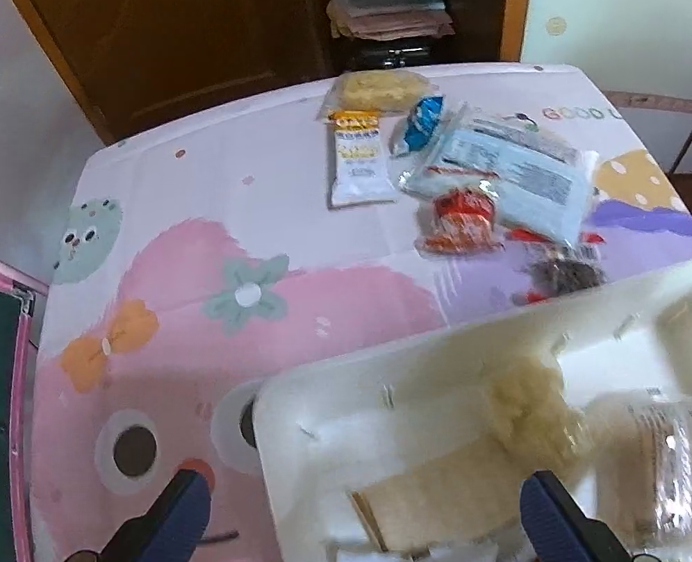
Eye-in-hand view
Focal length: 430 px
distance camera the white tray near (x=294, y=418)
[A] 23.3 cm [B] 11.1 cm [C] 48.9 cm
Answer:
[A] 23.3 cm
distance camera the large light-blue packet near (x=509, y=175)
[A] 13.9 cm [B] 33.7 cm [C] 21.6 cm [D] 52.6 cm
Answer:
[B] 33.7 cm
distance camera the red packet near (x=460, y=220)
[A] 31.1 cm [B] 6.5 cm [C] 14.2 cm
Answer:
[A] 31.1 cm
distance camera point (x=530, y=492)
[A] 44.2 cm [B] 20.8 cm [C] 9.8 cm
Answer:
[C] 9.8 cm
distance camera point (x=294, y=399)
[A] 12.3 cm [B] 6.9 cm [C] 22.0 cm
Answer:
[C] 22.0 cm
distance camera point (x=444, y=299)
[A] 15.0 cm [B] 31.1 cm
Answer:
[B] 31.1 cm
